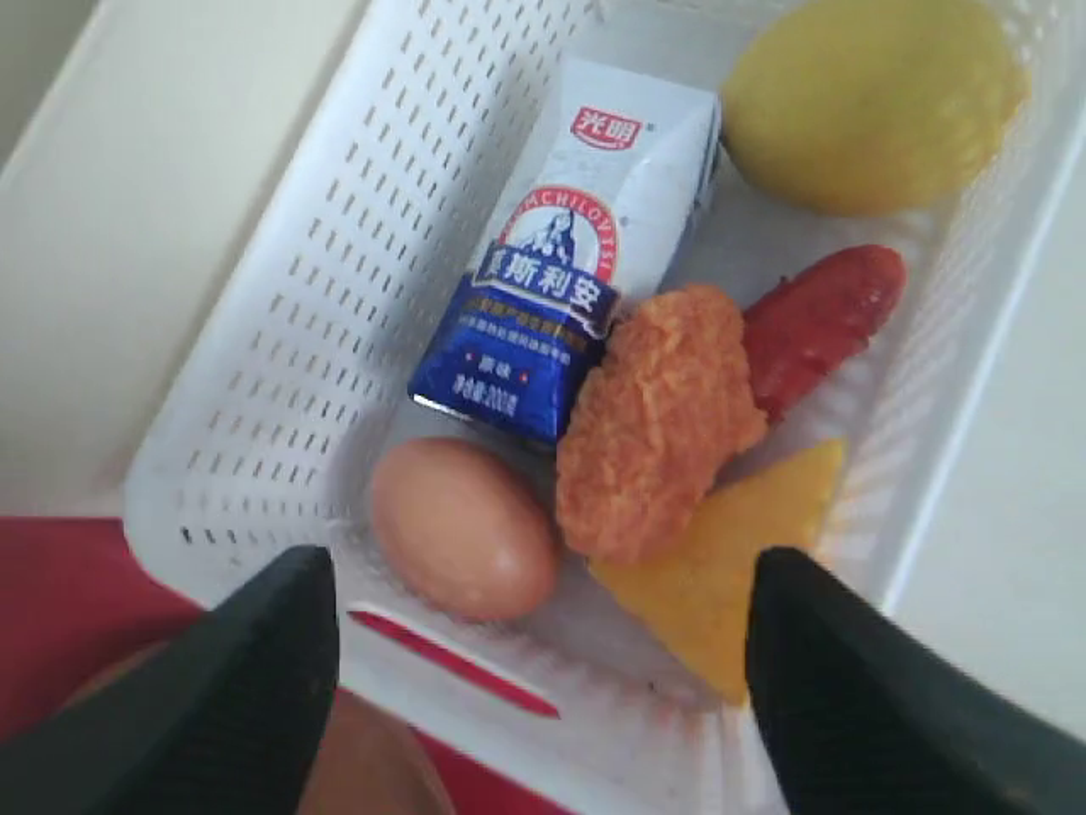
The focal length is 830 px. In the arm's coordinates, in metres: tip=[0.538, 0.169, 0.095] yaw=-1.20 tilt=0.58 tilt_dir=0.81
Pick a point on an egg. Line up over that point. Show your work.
Egg: pixel (465, 533)
Going straight down, the gripper lands at: (629, 572)
Gap right in the picture ≈ -0.042 m
Gap up in the picture ≈ 0.009 m
Picture right, in the arm's axes = (cos(yaw), sin(yaw)) = (cos(-1.20), sin(-1.20)) = (0.362, -0.932)
Picture up, in the arm's axes = (-sin(yaw), cos(yaw)) = (0.932, 0.362)
Move = gap right × picture right + gap up × picture up = -0.042 × (0.362, -0.932) + 0.009 × (0.932, 0.362) = (-0.007, 0.042) m
Goal = tip + move = (0.538, 0.169) + (-0.007, 0.042) = (0.531, 0.211) m
Distance to move = √((-0.007)² + 0.042²) = 0.043 m
Lined up already (within 0.02 m)? 0.043 ≥ 0.02, so no
